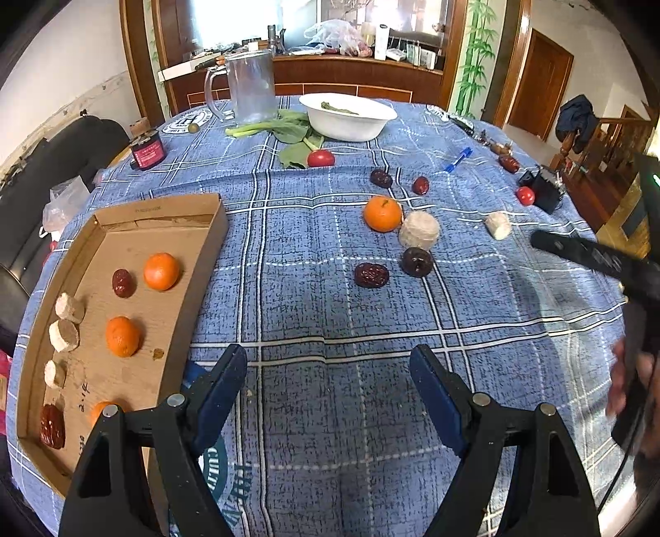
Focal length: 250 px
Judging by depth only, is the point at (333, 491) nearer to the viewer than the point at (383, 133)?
yep

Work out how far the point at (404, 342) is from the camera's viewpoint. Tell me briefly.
Relative to the camera, the point at (404, 342) sits at a depth of 6.9 inches.

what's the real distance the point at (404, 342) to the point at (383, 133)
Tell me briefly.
A string stretched from the point at (404, 342) to the point at (383, 133) would measure 13.7 inches.

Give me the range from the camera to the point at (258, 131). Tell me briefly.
From the viewpoint of this photo, the point at (258, 131) is 14.3 inches away.

